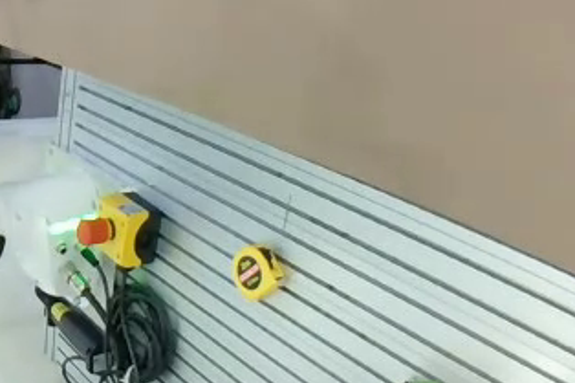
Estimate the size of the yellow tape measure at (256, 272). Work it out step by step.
True span ≈ 6.0 cm
Opposite edges: (244, 248), (268, 295)
Apparent span = √((268 - 244)² + (295 - 248)²) = 53 px
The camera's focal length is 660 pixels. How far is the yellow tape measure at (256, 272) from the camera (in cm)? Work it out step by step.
Distance from the camera = focal length · true span / apparent span = 660 · 6.0 / 53 = 74.7 cm
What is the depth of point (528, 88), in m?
0.362
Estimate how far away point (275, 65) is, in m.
0.518
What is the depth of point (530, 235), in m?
0.374
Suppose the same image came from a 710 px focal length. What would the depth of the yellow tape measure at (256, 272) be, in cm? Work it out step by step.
Distance from the camera = focal length · true span / apparent span = 710 · 6.0 / 53 = 80.4 cm
